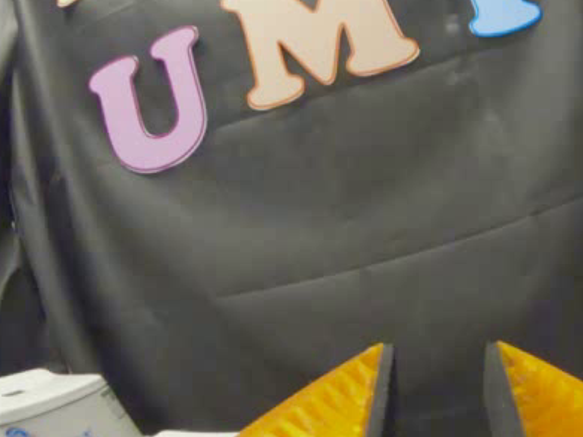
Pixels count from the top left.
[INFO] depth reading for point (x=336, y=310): 85.5 cm.
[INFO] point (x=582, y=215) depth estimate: 74.4 cm.
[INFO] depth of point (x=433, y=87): 81.7 cm.
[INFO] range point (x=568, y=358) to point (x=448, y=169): 48.0 cm.
